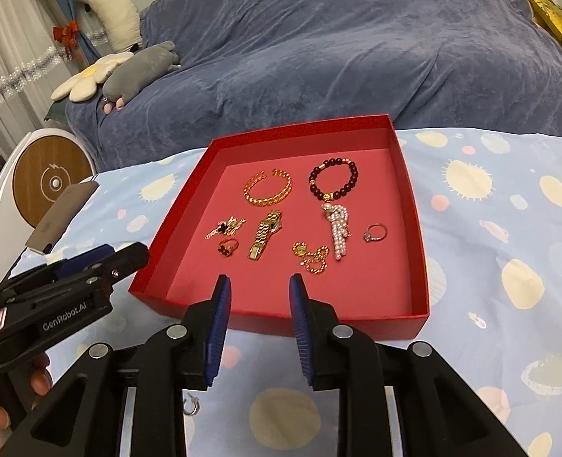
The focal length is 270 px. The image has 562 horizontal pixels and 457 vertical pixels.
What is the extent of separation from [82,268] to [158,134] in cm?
89.9

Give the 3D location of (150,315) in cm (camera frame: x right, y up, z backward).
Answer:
(-13.4, -9.3, -24.2)

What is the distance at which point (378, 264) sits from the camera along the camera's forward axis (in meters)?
0.22

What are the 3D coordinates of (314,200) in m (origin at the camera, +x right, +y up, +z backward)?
(0.037, 0.031, -0.290)

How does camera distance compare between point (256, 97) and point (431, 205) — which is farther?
point (256, 97)

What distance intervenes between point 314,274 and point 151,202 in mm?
284

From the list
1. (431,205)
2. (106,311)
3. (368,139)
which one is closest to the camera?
(106,311)

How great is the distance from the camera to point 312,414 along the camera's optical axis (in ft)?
0.51

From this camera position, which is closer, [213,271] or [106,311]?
[106,311]

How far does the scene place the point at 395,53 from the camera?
58.8 centimetres

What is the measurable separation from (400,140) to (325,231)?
0.575 feet

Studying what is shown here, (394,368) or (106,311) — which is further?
(106,311)

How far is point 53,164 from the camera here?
82.7cm

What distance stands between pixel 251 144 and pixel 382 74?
1.713 ft

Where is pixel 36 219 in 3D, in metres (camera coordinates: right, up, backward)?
(-1.030, 0.016, -0.768)

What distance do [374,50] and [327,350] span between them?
811 millimetres

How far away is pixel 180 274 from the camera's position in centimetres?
27.1

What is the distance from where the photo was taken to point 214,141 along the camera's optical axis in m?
0.35

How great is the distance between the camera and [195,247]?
292 mm

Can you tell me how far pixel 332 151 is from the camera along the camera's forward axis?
1.086 ft

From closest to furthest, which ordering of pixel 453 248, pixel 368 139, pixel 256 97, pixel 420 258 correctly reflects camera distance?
1. pixel 420 258
2. pixel 453 248
3. pixel 368 139
4. pixel 256 97

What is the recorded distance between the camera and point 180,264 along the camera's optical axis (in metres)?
0.28

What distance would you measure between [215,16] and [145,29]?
0.53 m
